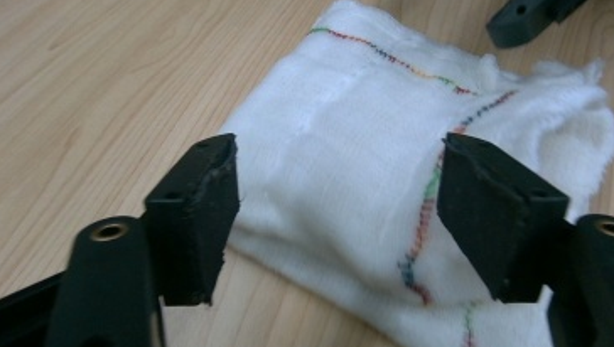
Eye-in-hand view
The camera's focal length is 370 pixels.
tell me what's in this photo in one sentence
a folded white cloth with multicolored stitched lines lies on a light wood-grain surface, with black gripper fingers on either side of the view.

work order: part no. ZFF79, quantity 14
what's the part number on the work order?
the part number is ZFF79.

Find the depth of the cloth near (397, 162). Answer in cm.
About 13.1 centimetres.

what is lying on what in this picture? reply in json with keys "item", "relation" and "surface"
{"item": "white cloth with colorful stitching", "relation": "on", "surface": "light wood-grain surface"}

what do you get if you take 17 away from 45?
45 minus 17 is 28.

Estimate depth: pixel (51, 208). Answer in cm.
About 16.8 centimetres.

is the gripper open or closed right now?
it's open

